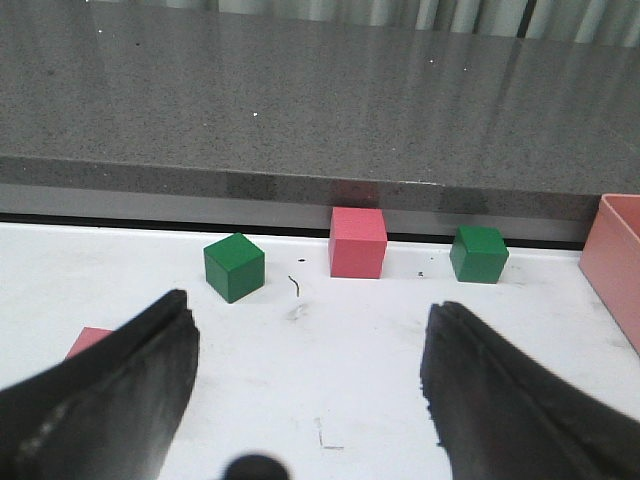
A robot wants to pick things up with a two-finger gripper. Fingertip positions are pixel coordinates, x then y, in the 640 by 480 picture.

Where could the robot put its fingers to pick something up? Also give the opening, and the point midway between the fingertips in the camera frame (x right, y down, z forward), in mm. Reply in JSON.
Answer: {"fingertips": [[439, 254], [512, 262]], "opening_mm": 88, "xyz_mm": [188, 49, 596]}

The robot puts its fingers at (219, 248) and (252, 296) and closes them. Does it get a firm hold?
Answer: Yes

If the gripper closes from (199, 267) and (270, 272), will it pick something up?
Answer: Yes

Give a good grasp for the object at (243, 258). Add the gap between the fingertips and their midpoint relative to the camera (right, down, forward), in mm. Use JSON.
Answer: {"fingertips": [[198, 282], [266, 260]], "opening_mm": 80, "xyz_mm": [-96, 59, 543]}

